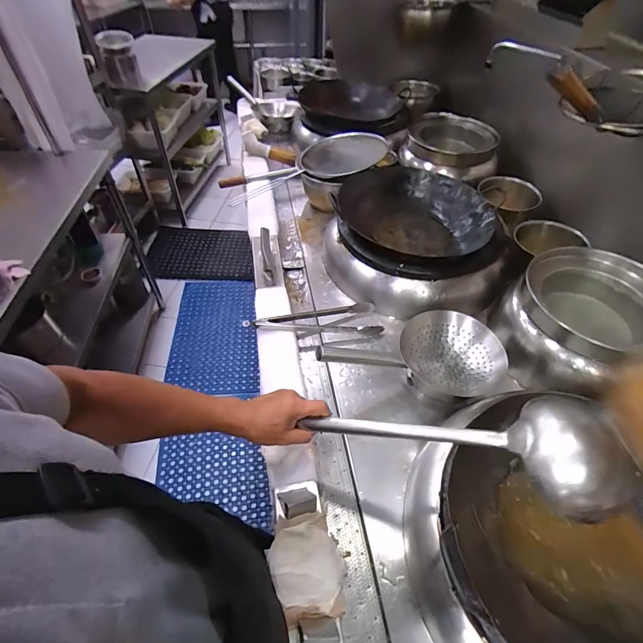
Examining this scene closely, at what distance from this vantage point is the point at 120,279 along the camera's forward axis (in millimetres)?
1643

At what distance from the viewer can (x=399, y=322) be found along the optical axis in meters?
0.986

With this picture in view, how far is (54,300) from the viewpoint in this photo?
53.00 inches

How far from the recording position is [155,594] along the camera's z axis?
8.31 inches

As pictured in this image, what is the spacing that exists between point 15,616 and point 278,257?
1.023 metres

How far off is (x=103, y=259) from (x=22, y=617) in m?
1.608

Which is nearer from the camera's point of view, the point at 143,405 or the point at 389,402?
the point at 143,405

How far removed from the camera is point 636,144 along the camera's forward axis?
0.995 m

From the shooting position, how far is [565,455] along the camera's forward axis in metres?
0.424

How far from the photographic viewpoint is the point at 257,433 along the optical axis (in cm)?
53.5

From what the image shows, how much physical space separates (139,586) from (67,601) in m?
0.045

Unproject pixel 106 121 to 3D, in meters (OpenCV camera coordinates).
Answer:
(-1.058, -0.986, 1.796)

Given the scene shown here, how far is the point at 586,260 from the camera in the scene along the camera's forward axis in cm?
87.5

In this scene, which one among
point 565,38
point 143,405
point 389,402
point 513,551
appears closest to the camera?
point 143,405

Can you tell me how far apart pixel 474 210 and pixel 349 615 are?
3.403 feet

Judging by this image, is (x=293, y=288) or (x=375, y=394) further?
(x=293, y=288)

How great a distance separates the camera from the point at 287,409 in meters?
0.543

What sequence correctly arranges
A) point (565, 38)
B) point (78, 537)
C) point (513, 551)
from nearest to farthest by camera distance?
point (78, 537) → point (513, 551) → point (565, 38)

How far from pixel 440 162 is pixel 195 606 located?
140.0cm

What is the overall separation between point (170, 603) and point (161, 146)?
248.7 centimetres

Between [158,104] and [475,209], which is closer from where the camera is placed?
[475,209]

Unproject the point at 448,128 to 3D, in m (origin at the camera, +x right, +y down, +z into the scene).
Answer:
(0.492, -0.752, 1.416)

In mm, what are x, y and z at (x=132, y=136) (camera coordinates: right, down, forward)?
(-1095, -1071, 2105)
